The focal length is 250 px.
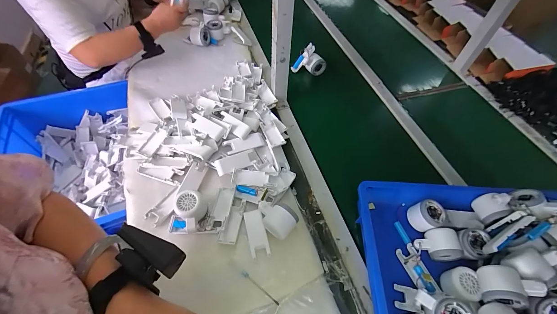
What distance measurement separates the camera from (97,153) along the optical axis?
0.823m

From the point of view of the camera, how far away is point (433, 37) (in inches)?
40.58

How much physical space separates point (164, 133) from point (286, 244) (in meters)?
0.399

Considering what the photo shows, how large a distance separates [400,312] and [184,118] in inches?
25.21

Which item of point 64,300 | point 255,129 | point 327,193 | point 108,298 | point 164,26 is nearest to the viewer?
point 64,300

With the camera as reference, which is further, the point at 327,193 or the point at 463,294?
the point at 327,193

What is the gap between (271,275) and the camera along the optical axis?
0.481 m

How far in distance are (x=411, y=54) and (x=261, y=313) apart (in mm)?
1060

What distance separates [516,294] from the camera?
0.388m

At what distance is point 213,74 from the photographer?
82.7cm

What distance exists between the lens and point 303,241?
52.2 cm

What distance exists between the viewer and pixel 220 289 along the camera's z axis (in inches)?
18.11

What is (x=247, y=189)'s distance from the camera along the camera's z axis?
56.8cm

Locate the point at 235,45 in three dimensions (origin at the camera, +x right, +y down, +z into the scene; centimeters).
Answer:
(-15.5, -40.2, 91.3)

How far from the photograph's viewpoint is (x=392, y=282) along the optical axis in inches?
18.99

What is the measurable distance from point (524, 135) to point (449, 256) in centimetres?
54.4

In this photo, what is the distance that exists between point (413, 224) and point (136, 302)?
52.9cm

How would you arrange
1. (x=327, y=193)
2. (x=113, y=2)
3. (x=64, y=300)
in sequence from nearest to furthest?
1. (x=64, y=300)
2. (x=327, y=193)
3. (x=113, y=2)

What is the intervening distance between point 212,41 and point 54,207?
0.772 meters

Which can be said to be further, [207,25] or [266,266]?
[207,25]

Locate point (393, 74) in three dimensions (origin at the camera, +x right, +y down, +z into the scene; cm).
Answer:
(49.2, -35.0, 107.3)

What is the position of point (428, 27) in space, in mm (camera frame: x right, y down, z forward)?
(646, -556, 1082)

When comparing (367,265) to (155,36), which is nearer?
(367,265)
